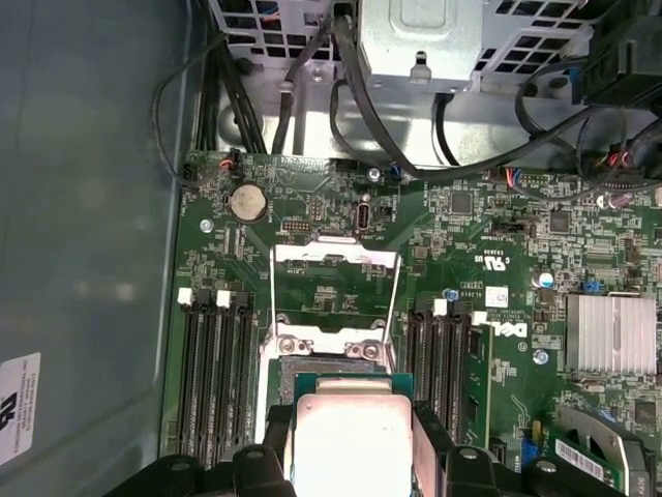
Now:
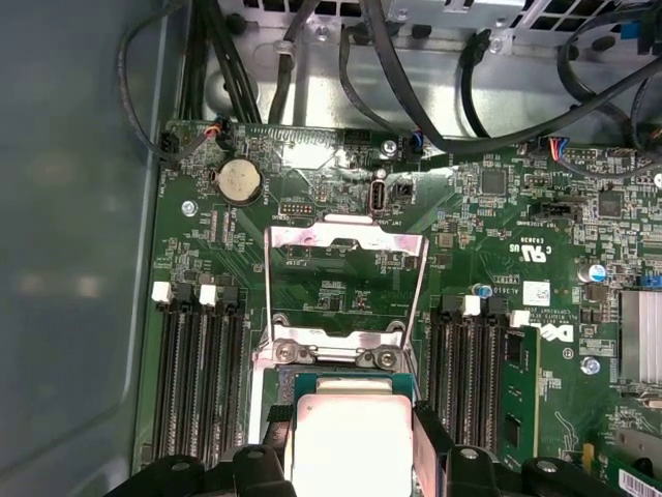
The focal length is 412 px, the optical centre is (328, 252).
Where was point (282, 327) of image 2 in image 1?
[284, 325]
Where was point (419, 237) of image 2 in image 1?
[394, 254]
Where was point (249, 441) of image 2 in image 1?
[257, 421]
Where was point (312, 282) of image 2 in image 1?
[309, 287]
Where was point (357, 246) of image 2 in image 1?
[345, 260]
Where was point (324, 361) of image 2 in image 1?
[319, 353]
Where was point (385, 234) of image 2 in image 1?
[366, 251]
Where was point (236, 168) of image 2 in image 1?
[245, 192]
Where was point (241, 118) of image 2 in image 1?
[249, 148]
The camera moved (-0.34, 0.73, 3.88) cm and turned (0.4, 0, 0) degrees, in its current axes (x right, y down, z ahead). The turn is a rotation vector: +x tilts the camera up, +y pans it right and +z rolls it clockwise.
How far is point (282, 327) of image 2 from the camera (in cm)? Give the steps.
Match in image 1: (284, 325)
Lens distortion: small
Corrected for the turn = (284, 325) rotated by (-0.4, 0, 0) degrees = (284, 328)
Shift in x = 284 - 282 = 2 px, too small to triangulate
Depth ≈ 18.9 cm
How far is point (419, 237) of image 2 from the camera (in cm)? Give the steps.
Match in image 1: (394, 254)
Lens distortion: small
Corrected for the turn = (394, 254) rotated by (-0.4, 0, 0) degrees = (394, 257)
Shift in x = 394 - 419 = -25 px
Pixels from centre = 394 - 328 = 66 px
Depth = (focal length * move right - pixels from centre * move ahead) / shift = (412 * (-0.34) - 66 * 3.88) / (-25) = (-140.08 - 256.08) / (-25) = -396.16 / (-25) = 15.8 cm
